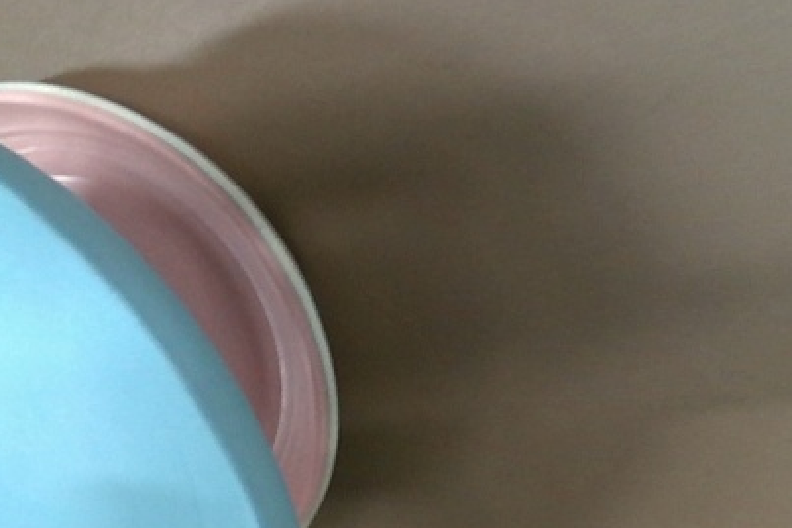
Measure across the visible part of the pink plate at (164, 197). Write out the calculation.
True size ≈ 14.3 cm
Opposite edges: (24, 83), (335, 429)
Apparent size = √((335 - 24)² + (429 - 83)²) = 465 px
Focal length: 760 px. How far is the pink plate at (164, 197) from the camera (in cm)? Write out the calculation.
Distance from the camera = focal length · true size / apparent size = 760 · 14.3 / 465 = 23.4 cm
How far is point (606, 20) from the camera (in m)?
0.20
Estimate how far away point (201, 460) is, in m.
0.16
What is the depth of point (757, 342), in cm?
22.1
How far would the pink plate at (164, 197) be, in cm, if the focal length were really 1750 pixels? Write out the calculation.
Distance from the camera = focal length · true size / apparent size = 1750 · 14.3 / 465 = 53.8 cm
